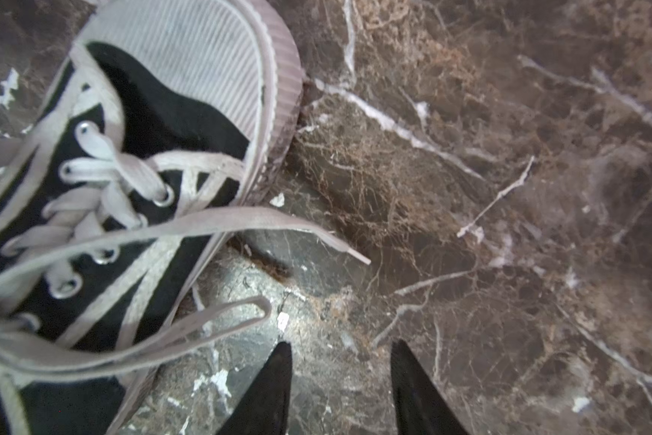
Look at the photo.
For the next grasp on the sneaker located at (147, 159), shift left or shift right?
left
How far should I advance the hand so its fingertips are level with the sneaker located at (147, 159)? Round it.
3 centimetres
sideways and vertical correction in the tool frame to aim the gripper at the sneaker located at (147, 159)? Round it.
7 centimetres left and 6 centimetres up
